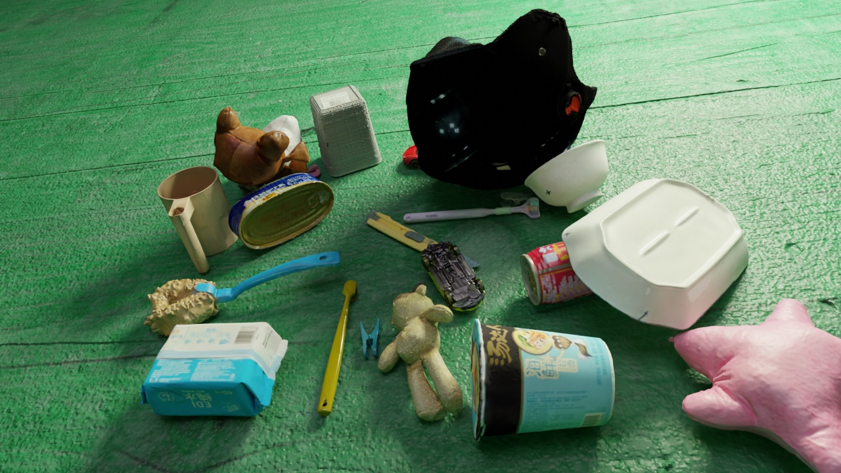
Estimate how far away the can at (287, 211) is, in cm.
86.3
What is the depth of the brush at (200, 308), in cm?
75.7
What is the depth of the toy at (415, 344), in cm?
63.3
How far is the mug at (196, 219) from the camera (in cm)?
84.4
